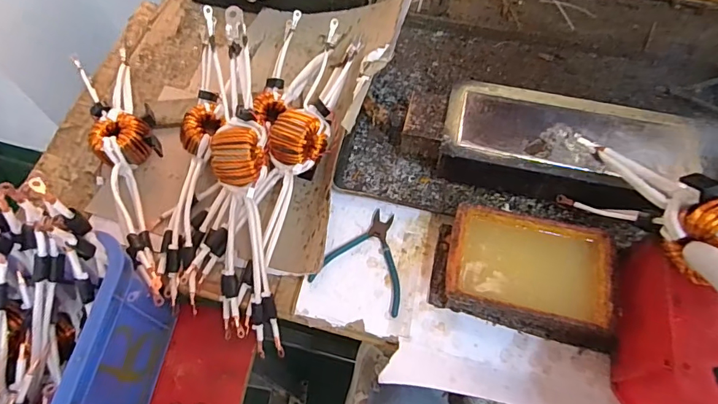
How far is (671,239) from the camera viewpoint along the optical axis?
47.6cm

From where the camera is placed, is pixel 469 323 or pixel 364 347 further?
pixel 364 347

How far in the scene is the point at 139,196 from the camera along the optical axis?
69.4 centimetres

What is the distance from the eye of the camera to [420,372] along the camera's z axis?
543 millimetres

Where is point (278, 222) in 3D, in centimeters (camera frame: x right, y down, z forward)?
(-11.5, 2.9, 62.9)

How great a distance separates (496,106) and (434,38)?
0.249m

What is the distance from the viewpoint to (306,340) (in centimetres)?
116.6

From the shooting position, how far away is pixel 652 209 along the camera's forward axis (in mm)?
516

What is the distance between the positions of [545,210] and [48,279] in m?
0.664

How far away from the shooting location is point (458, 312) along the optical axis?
0.592 m

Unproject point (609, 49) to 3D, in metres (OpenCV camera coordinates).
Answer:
(0.458, -0.280, 0.809)

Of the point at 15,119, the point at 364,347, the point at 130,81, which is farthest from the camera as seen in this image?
the point at 15,119

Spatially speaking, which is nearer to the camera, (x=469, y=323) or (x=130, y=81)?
(x=469, y=323)

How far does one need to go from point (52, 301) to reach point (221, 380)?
239mm

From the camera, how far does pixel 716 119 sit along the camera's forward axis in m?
0.710

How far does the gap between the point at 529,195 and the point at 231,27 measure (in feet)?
1.612

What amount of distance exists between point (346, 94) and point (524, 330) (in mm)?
461

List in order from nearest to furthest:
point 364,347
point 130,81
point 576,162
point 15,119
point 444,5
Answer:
point 576,162
point 130,81
point 444,5
point 364,347
point 15,119

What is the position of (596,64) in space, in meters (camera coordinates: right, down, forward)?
(0.425, -0.246, 0.789)

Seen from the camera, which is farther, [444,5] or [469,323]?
[444,5]

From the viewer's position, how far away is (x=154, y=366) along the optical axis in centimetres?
62.9

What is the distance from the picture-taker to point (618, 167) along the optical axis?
0.540m

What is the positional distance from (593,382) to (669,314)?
0.131m
